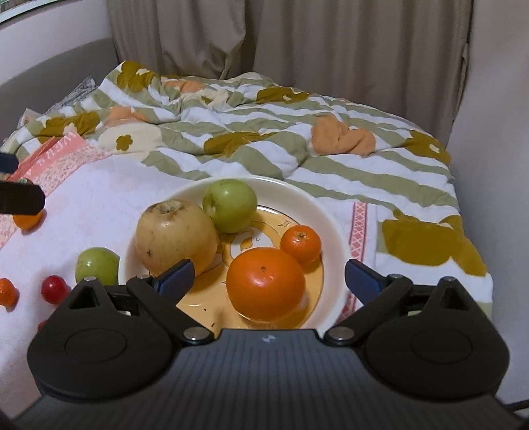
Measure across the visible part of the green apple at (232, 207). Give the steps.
Real size ≈ 5.3 cm
Endpoints: (215, 181), (246, 227)
Size in pixels = √((246 - 215)² + (227 - 181)²) = 55 px
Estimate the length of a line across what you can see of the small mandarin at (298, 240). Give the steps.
Real size ≈ 3.9 cm
Endpoints: (286, 230), (320, 259)
Size in pixels = √((320 - 286)² + (259 - 230)²) = 45 px
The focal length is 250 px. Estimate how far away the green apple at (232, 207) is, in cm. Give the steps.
Depth = focal length · real size / size in pixels = 250 · 5.3 / 55 = 24.1 cm
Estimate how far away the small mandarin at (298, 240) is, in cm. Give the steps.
Depth = focal length · real size / size in pixels = 250 · 3.9 / 45 = 21.7 cm
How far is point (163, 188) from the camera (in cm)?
31.4
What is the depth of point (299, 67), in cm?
119.2
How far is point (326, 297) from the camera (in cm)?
18.9
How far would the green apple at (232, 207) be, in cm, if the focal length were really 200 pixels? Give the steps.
Depth = focal length · real size / size in pixels = 200 · 5.3 / 55 = 19.3 cm
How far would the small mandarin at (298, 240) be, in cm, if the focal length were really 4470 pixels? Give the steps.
Depth = focal length · real size / size in pixels = 4470 · 3.9 / 45 = 387.4 cm
